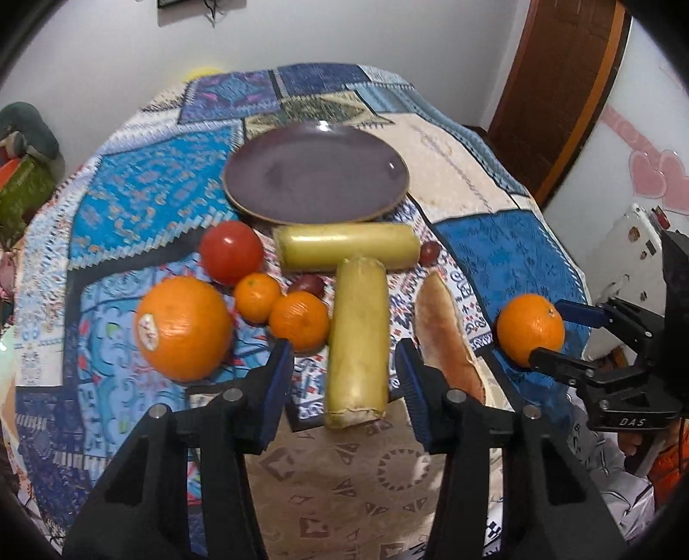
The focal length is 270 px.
Input: Depth estimate for the spot at (547,126), please. (Unit: mm) Just the number.
Output: 1210
Input: Is distance camera to the spot at (406,359) smaller than 60 mm?
Output: no
Input: Estimate the distance between the camera and the spot at (303,393). (Unit: mm) Just the number.
Output: 145
Input: From the camera, how far is the spot at (162,366)? (Unit: mm) Just the number.
Output: 118
Input: How far from the spot at (162,366) is the spot at (463,109)? (Unit: mm) Just the number.
Output: 2294
Input: quick q: the spot at (452,415) under 40 mm from the cam?
Output: no
